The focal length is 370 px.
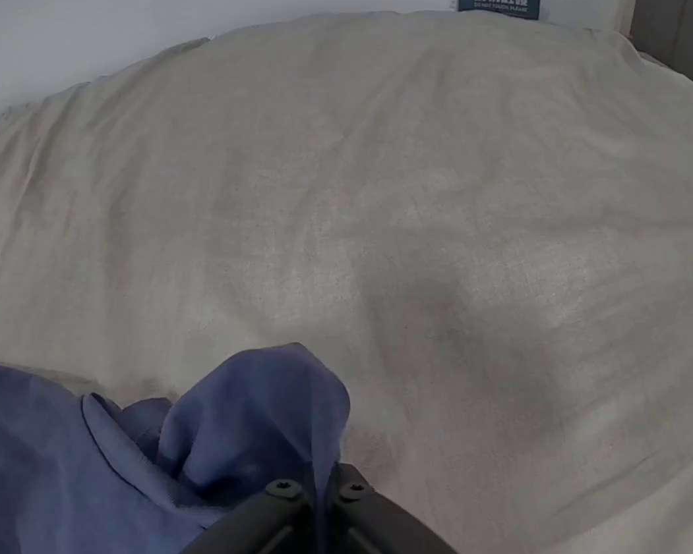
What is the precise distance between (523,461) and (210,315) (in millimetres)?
170

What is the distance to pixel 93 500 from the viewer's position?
0.131 meters

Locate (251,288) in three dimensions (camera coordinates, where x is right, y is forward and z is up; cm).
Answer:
(-5.2, 20.3, -0.6)

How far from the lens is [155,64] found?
1.704 ft

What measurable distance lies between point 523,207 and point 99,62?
2.890ft

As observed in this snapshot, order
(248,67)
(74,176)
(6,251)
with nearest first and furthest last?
(6,251) < (74,176) < (248,67)

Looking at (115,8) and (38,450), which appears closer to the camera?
(38,450)

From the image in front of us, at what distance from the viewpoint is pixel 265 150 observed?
28.8 centimetres

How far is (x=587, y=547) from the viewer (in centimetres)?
10.8

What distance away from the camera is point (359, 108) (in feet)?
1.047

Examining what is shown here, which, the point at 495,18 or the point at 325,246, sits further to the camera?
the point at 495,18

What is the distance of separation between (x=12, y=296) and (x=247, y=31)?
0.581 metres

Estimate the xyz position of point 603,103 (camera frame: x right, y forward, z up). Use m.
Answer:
(0.271, 0.310, 0.184)

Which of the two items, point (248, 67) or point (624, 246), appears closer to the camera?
point (624, 246)

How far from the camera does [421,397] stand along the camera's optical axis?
0.159 m

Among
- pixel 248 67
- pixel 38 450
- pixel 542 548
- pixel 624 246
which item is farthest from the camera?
pixel 248 67

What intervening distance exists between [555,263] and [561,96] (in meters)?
0.239

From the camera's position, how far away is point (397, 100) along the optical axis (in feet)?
1.063

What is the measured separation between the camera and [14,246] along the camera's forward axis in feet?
0.842

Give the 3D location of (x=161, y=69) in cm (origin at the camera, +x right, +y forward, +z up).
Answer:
(-28.6, 49.3, 33.7)

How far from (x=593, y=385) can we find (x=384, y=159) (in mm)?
198

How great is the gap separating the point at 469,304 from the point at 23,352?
284 millimetres

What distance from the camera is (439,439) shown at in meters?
0.147
